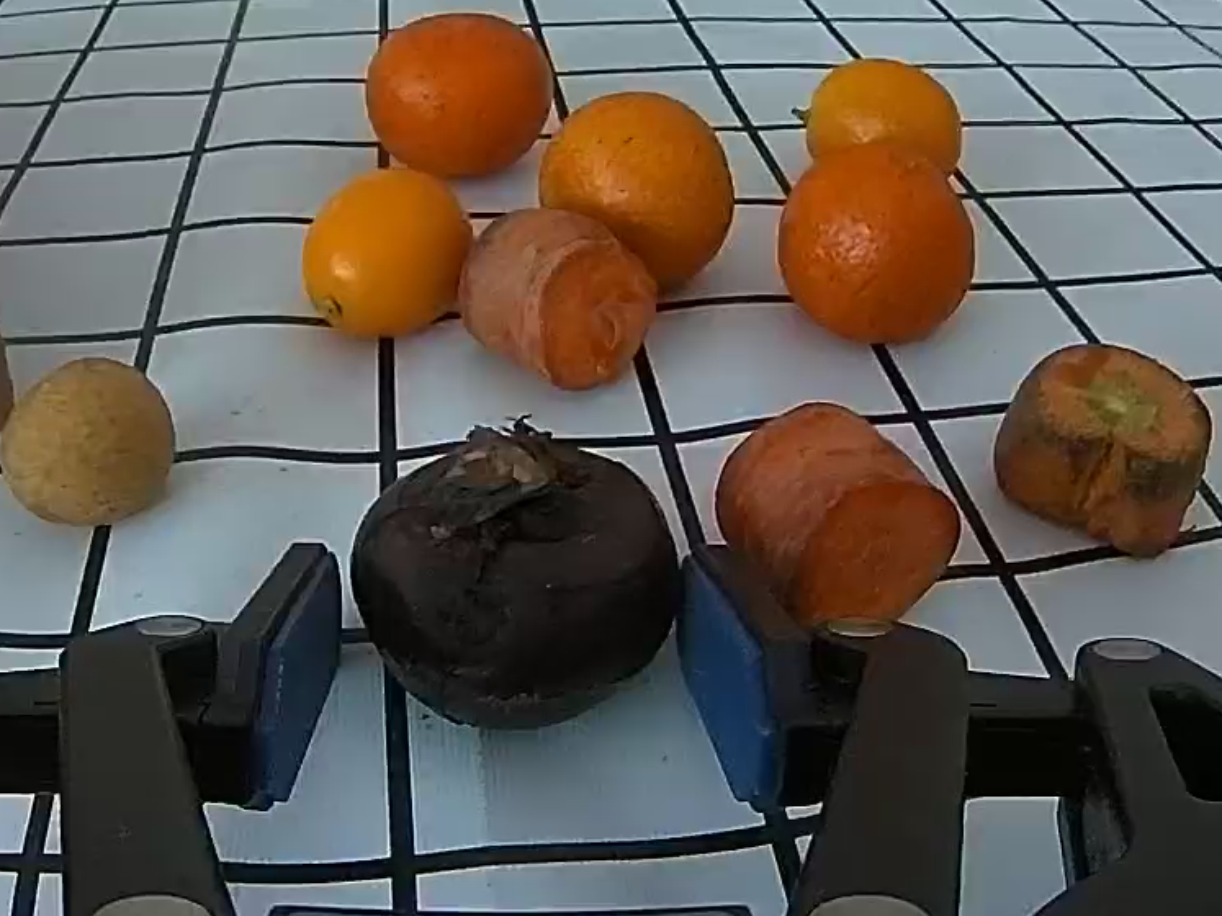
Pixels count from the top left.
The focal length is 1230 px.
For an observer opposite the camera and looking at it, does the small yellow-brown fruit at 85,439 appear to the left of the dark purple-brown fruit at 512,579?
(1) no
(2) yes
(1)
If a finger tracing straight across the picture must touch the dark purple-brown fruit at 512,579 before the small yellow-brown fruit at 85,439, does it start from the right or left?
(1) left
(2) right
(2)
